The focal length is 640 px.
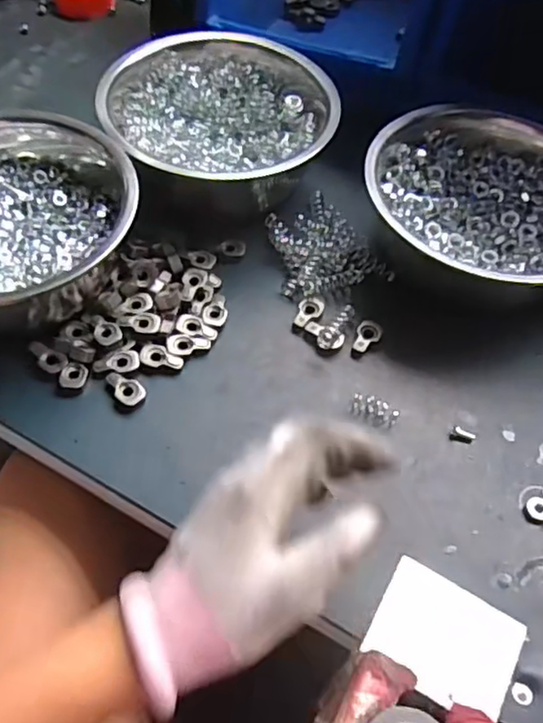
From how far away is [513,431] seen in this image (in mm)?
431

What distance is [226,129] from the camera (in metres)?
0.536

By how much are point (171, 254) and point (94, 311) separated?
7.2 centimetres

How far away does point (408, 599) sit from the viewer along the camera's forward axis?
359mm

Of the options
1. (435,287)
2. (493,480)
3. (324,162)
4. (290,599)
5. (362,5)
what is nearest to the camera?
(290,599)

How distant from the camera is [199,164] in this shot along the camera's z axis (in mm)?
487

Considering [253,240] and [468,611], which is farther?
[253,240]

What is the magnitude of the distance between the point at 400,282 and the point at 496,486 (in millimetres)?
162

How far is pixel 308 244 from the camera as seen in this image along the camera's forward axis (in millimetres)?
484

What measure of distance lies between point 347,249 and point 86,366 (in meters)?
0.211

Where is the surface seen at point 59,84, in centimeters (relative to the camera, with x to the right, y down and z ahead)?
(-20.0, -26.3, 59.8)

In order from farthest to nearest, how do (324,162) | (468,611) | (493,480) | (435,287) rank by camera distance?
(324,162) → (435,287) → (493,480) → (468,611)

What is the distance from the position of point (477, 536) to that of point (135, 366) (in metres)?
0.240

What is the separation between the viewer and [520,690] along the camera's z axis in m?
0.343

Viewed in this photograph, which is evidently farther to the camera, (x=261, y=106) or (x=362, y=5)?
(x=362, y=5)

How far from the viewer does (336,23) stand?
0.671m

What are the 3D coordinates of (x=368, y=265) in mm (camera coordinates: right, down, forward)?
(72, -72, 483)

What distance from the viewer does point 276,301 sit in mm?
476

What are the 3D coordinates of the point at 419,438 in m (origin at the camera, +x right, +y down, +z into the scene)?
(0.096, 0.050, 0.424)

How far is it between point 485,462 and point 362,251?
17.8 centimetres

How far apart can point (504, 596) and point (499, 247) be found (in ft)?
0.840

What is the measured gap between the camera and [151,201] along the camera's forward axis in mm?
481

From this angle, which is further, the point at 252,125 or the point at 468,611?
the point at 252,125
